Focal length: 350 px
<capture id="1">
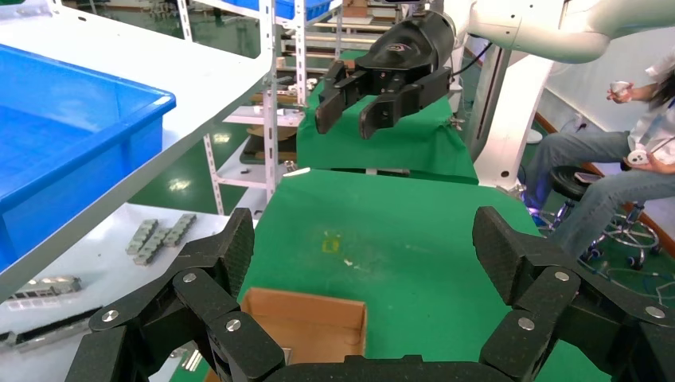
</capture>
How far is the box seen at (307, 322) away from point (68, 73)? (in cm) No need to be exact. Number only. 45
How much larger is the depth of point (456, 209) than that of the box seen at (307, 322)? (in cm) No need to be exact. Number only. 27
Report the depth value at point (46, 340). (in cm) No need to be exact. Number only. 61
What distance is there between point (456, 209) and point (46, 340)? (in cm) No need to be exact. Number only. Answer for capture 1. 84
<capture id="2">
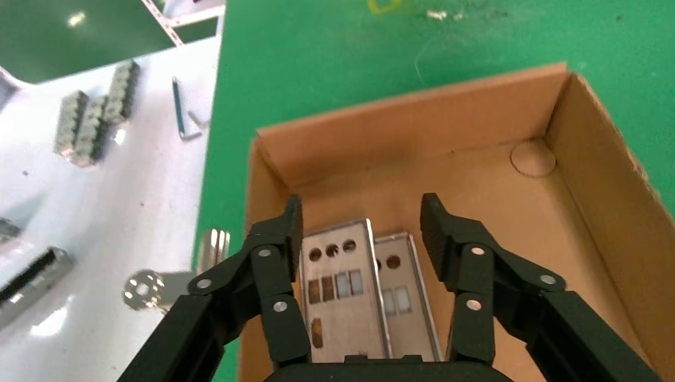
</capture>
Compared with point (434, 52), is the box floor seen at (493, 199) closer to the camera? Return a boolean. True
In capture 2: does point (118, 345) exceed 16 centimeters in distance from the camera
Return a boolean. True
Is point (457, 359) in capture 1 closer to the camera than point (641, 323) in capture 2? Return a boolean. False
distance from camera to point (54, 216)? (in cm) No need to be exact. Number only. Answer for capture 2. 45
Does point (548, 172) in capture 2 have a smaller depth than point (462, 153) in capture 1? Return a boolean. True
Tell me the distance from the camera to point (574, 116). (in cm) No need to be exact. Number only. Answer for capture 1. 293
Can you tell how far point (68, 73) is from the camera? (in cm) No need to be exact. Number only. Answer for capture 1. 39
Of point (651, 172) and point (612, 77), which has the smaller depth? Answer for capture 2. point (651, 172)
